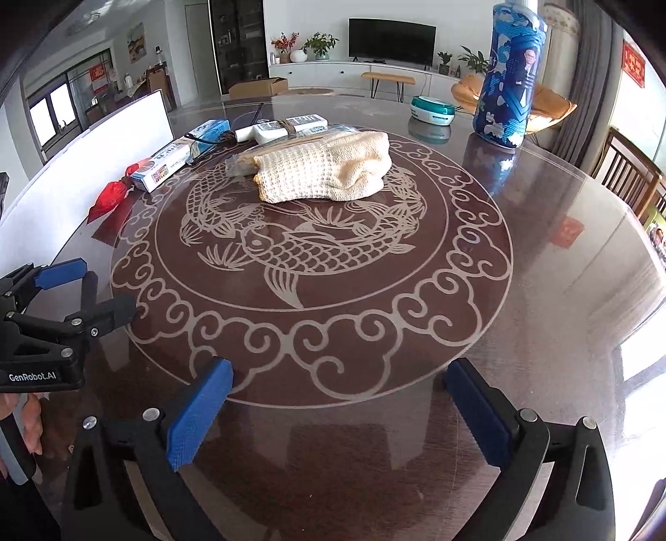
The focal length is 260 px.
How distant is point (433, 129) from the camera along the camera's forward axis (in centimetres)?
30.4

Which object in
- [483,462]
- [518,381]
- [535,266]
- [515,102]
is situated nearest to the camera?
[483,462]

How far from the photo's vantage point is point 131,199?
217mm

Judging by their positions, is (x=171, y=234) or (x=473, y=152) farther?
(x=473, y=152)

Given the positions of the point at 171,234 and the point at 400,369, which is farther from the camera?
the point at 171,234

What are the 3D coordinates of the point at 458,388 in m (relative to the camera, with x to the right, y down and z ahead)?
(0.052, 0.044, 0.096)

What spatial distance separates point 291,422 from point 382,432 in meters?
0.041

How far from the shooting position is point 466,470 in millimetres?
84

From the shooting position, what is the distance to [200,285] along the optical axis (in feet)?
0.475

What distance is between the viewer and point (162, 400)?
0.102 m

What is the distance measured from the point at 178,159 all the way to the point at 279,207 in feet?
0.575

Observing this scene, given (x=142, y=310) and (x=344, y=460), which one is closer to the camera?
(x=344, y=460)

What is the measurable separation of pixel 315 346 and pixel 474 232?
14.4cm

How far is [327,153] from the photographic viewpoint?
0.546 feet

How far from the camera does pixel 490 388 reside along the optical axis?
79 millimetres

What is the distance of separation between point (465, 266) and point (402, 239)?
0.153 feet

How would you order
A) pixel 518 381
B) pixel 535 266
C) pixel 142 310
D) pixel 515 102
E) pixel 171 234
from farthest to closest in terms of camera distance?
pixel 515 102 > pixel 171 234 > pixel 535 266 > pixel 142 310 > pixel 518 381

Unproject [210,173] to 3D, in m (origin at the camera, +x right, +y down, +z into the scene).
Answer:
(-0.134, -0.119, 0.229)

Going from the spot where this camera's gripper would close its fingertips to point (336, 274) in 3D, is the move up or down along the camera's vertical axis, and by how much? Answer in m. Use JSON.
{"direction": "up", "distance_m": 0.043}

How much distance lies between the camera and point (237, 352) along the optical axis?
0.121 m

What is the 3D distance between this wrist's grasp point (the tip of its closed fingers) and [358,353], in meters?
0.013

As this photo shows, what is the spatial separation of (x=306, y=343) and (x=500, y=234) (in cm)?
16.9

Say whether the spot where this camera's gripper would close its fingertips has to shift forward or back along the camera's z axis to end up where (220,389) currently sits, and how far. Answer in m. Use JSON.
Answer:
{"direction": "back", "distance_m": 0.033}

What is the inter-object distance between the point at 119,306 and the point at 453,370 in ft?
0.617

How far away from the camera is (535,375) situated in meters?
0.108

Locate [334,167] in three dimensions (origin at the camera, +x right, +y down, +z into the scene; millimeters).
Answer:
(-2, -86, 171)

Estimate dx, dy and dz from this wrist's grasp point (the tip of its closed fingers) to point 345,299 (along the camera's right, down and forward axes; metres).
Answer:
(0.003, -0.029, 0.010)
